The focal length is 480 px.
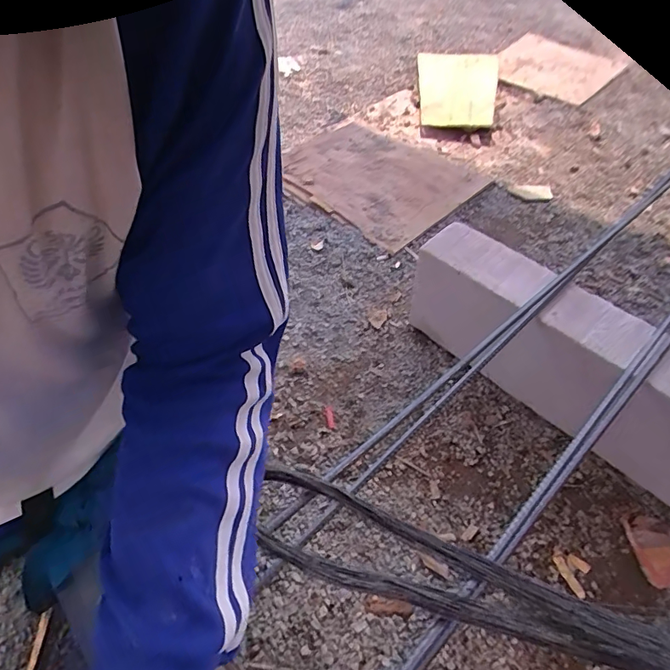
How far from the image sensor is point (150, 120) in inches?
7.59

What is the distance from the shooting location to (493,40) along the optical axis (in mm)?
1444

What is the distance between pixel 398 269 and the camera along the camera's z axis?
98.0 cm

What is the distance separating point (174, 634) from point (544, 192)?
104.3 cm

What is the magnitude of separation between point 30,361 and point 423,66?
1.41m

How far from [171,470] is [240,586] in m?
0.09

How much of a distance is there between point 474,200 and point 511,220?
0.10 metres

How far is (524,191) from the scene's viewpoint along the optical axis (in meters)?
1.05

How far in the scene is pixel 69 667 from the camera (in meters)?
0.59

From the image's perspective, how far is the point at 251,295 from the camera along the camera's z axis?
298 millimetres

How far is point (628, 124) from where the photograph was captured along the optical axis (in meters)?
1.04

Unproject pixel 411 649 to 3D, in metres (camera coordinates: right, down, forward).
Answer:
(0.095, 0.391, 0.601)

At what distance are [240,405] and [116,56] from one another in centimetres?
21.2

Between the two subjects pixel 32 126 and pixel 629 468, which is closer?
pixel 32 126

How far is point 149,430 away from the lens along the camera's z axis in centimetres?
29.9

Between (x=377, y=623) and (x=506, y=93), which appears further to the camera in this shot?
(x=506, y=93)

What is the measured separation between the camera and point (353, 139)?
1219mm

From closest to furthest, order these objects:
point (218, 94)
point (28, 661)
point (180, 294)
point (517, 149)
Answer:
point (218, 94)
point (180, 294)
point (28, 661)
point (517, 149)

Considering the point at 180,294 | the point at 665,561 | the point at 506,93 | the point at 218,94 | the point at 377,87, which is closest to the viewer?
the point at 218,94

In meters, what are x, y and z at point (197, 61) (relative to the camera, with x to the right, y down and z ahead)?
(-0.053, -0.105, 0.186)

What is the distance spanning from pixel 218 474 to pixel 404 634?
0.45 m

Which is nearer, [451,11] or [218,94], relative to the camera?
[218,94]

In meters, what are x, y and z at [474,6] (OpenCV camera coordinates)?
(0.464, -1.097, 1.612)
